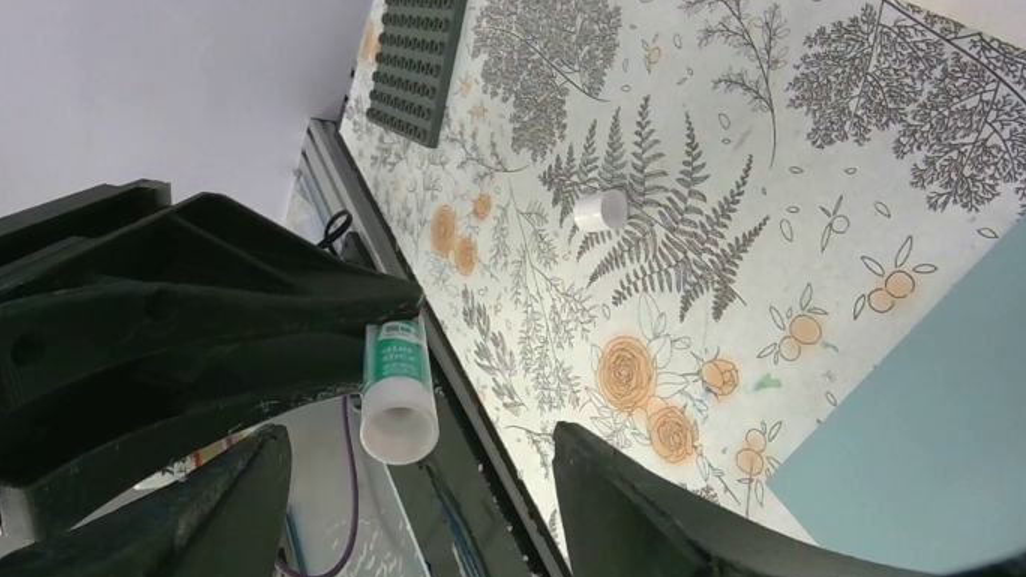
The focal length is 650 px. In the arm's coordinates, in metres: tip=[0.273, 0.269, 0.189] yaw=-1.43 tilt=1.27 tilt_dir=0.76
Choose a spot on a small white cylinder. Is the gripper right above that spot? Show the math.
Small white cylinder: at (398, 399)
Where the gripper would land: (865, 404)
Error right in the image ≈ -0.012 m
Error up in the image ≈ 0.008 m
Image right, in the arm's axes = (cos(yaw), sin(yaw)) = (cos(-1.43), sin(-1.43)) = (0.140, -0.990)
Image up, in the arm's axes = (-sin(yaw), cos(yaw)) = (0.990, 0.140)
Move = error right × image right + error up × image up = -0.012 × (0.140, -0.990) + 0.008 × (0.990, 0.140) = (0.006, 0.013) m
Goal = tip + move = (0.273, 0.269) + (0.006, 0.013) = (0.279, 0.282) m
Length of the move = √(0.006² + 0.013²) = 0.014 m
Lined up (within 0.02 m)? 0.014 < 0.02, so yes
